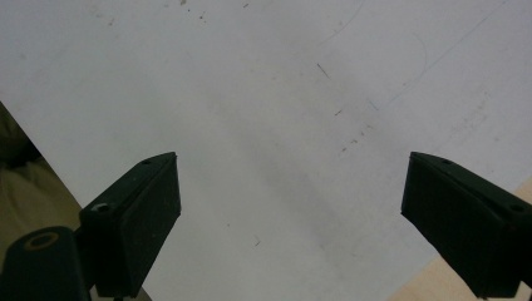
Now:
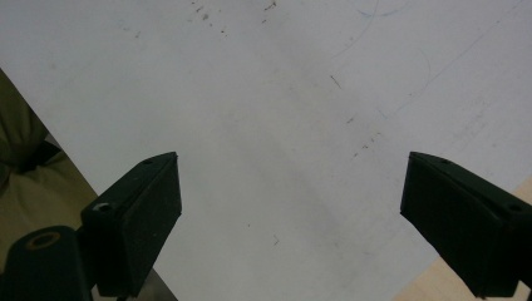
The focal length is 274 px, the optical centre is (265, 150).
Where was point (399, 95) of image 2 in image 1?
[392, 85]
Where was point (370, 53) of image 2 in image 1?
[361, 39]
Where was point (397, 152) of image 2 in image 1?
[389, 146]
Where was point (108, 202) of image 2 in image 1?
on the gripper
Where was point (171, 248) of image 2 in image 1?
hidden
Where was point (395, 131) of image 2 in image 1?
[388, 123]
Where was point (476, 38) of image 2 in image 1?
[478, 20]
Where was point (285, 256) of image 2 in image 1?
[267, 258]
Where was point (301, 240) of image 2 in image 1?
[285, 240]
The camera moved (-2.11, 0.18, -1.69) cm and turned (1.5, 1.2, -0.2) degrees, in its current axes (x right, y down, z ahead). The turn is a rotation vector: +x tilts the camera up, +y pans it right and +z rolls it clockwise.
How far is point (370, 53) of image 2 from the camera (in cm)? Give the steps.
Same point in image 1: (361, 39)
Lens distortion: small
Corrected for the turn = (361, 39) rotated by (-1.5, -1.2, 0.2) degrees = (354, 48)
Shift in x = 354 - 370 = -16 px
Pixels from centre = 354 - 265 = 89 px
Depth = (focal length × move right - pixels from centre × move ahead) / shift = (274 × (-2.11) - 89 × (-1.69)) / (-16) = (-578.14 - (-150.41)) / (-16) = -427.73 / (-16) = 26.7 cm
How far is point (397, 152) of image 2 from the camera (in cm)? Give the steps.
Same point in image 1: (389, 146)
Lens distortion: small
Corrected for the turn = (389, 146) rotated by (-1.5, -1.2, 0.2) degrees = (382, 154)
Shift in x = 382 - 397 = -15 px
Pixels from centre = 382 - 265 = 117 px
Depth = (focal length × move right - pixels from centre × move ahead) / shift = (274 × (-2.11) - 117 × (-1.69)) / (-15) = (-578.14 - (-197.73)) / (-15) = -380.41 / (-15) = 25.4 cm
